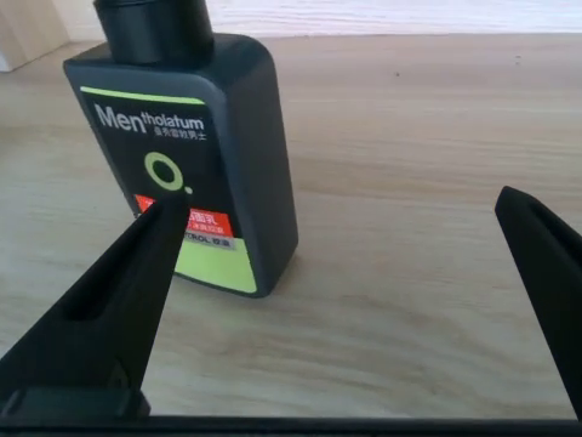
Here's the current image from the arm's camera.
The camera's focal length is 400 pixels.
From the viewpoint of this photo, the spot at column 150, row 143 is fourteen centimetres away.
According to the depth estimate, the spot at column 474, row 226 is twenty centimetres from the camera.
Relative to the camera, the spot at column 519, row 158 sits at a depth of twenty-four centimetres.
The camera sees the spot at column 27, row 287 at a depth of twenty centimetres.
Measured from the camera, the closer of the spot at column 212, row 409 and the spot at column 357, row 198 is the spot at column 212, row 409.
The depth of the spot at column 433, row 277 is eighteen centimetres.
